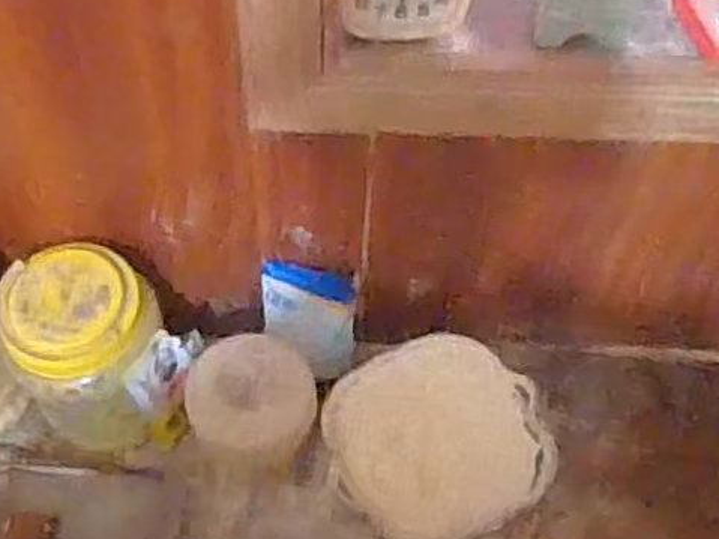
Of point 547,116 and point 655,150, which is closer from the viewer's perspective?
point 547,116

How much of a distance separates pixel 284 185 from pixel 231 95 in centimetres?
12.4

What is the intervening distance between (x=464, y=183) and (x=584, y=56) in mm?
165

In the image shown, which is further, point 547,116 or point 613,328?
point 613,328

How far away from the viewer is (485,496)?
84.5 centimetres

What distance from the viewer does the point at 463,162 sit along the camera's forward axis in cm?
78.4

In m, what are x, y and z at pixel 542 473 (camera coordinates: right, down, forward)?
(0.165, 0.184, 0.853)

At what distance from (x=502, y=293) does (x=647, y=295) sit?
13.1cm

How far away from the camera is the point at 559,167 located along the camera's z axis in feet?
2.583

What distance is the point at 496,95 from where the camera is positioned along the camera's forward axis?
68.4cm

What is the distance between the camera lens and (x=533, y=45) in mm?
682

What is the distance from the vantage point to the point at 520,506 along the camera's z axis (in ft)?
2.777

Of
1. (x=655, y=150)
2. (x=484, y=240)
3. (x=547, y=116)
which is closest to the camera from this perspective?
(x=547, y=116)

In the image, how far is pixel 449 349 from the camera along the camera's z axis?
2.964 feet

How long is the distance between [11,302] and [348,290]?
0.980 feet

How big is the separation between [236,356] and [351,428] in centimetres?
12.4

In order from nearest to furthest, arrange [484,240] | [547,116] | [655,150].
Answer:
[547,116], [655,150], [484,240]

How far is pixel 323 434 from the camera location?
2.781 ft

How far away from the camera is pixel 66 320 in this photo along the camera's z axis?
30.81 inches

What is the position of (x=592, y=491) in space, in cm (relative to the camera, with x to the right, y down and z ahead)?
(21.7, 20.8, 88.7)

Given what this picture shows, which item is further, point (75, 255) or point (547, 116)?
point (75, 255)

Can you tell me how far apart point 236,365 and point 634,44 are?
421 mm

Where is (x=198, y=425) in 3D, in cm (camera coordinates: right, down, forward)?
(-14.2, 13.8, 83.0)
